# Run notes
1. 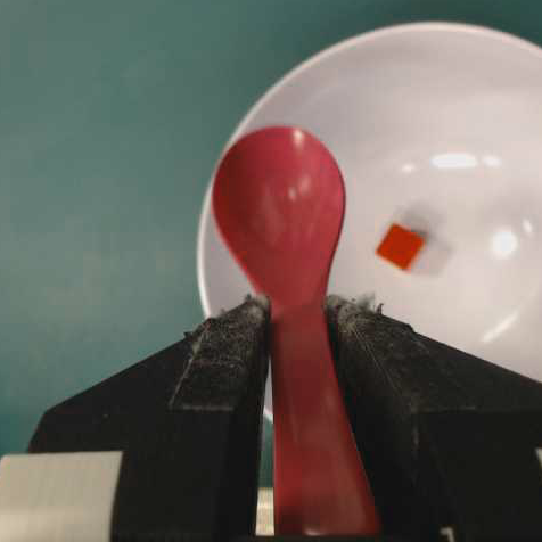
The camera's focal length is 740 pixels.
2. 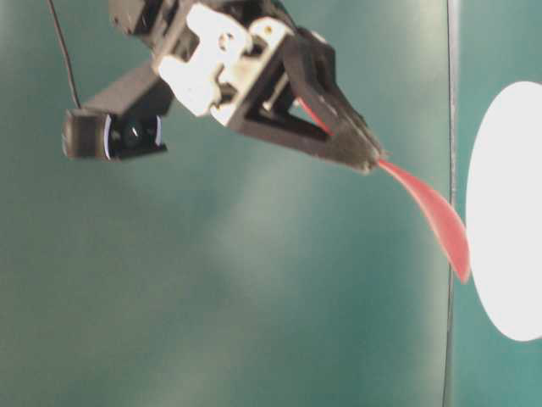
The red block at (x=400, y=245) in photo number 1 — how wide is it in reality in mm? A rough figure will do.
~14 mm
